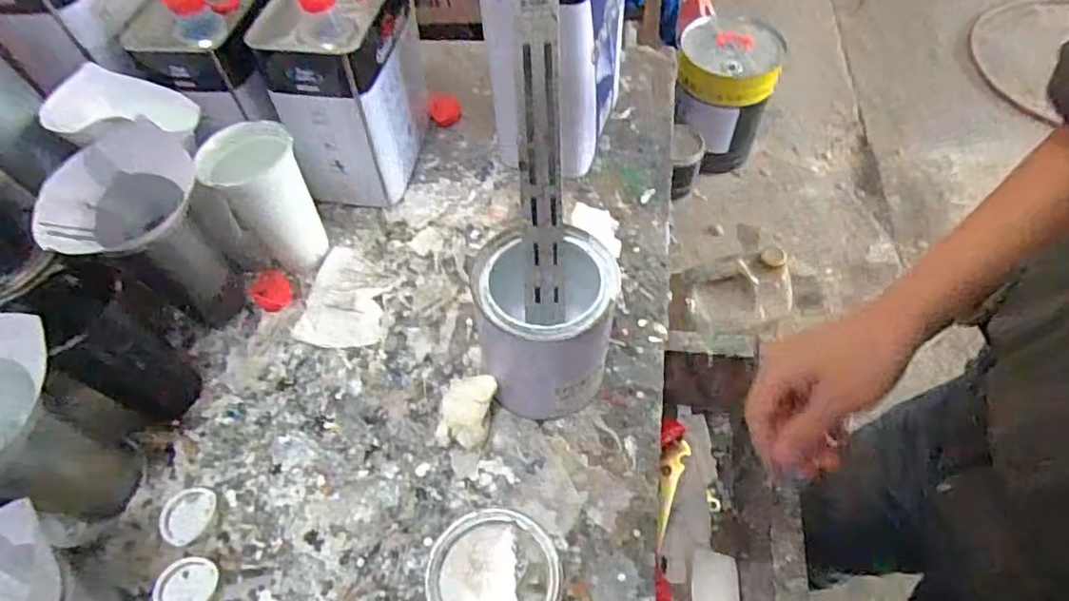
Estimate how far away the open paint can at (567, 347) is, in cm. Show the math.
Opposite edges: (563, 226), (563, 416)
Real size: about 15.4 cm
Apparent size = 416 - 226 = 190 px
Focal length: about 620 px
Distance = focal length * real size / apparent size = 620 * 15.4 / 190 = 50.3 cm
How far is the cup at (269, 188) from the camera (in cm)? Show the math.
Opposite edges: (257, 120), (257, 267)
Real size: about 14.0 cm
Apparent size = 267 - 120 = 147 px
Distance = focal length * real size / apparent size = 620 * 14.0 / 147 = 59.0 cm
